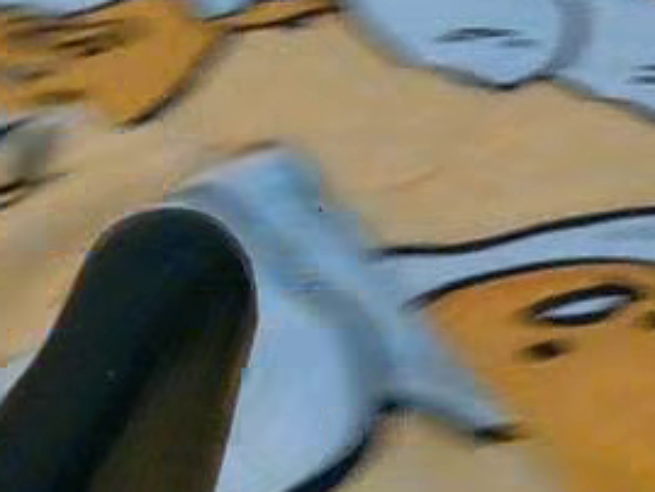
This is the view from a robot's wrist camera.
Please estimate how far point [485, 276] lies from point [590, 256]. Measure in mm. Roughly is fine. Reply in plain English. The distance of point [485, 276] from point [590, 256] is about 38 mm.
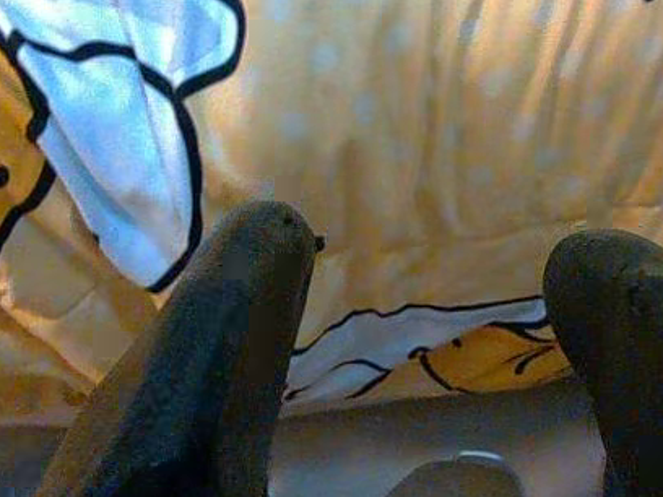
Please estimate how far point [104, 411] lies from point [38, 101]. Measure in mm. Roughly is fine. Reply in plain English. The distance of point [104, 411] from point [38, 101] is about 222 mm.
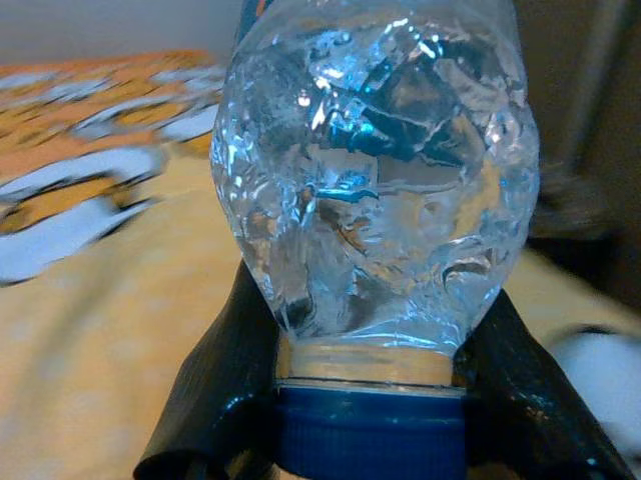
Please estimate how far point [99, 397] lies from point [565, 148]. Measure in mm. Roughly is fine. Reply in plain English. The distance of point [99, 397] from point [565, 148] is about 1025 mm.
